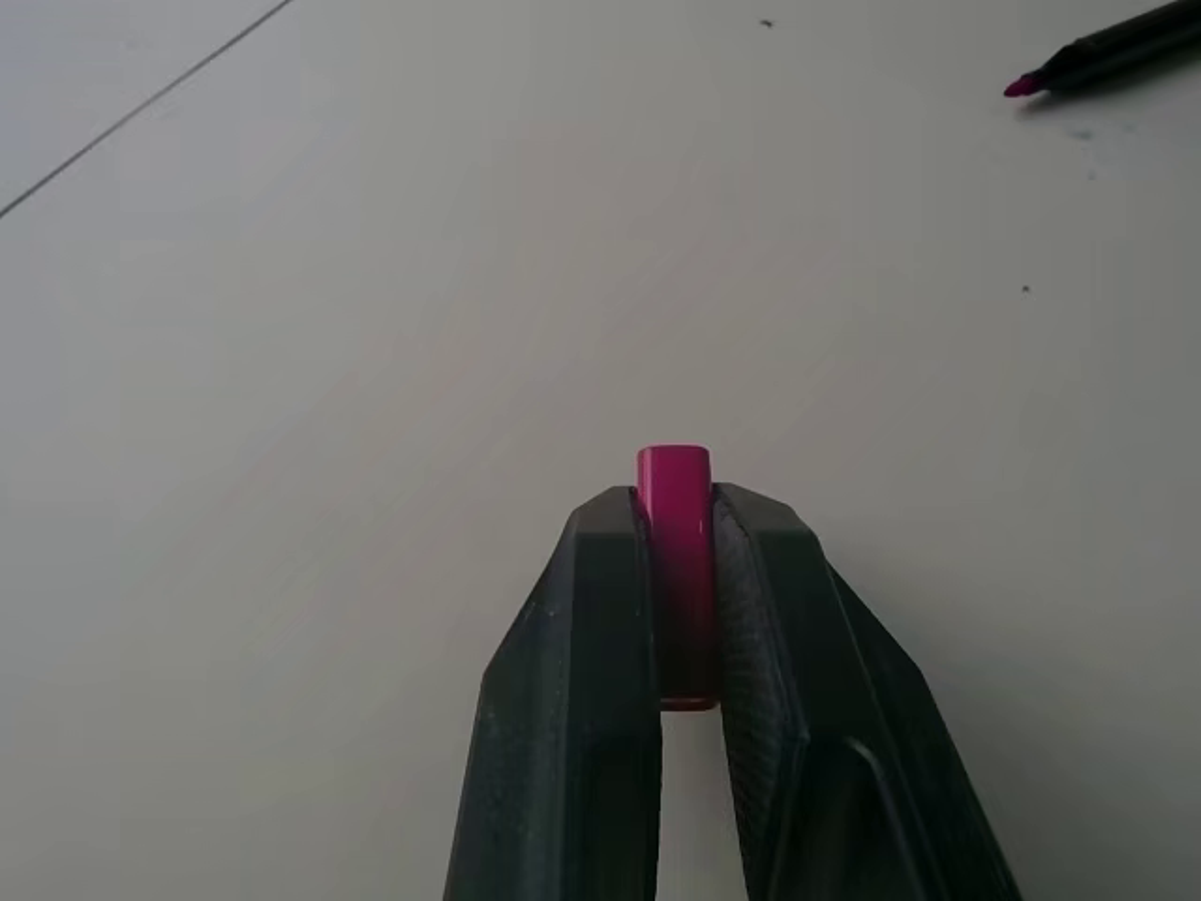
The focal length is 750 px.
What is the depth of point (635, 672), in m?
0.063
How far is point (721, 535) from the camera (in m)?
0.086
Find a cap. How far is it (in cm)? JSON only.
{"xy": [678, 492], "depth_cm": 9.1}
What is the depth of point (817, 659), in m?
0.063
